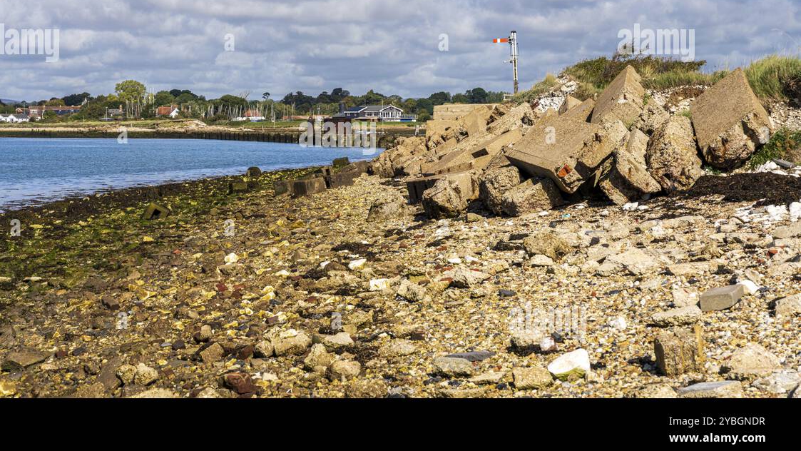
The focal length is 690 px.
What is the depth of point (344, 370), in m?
6.207
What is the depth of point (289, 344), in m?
6.824
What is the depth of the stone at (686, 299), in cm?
643.8
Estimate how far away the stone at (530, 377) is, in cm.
539.1
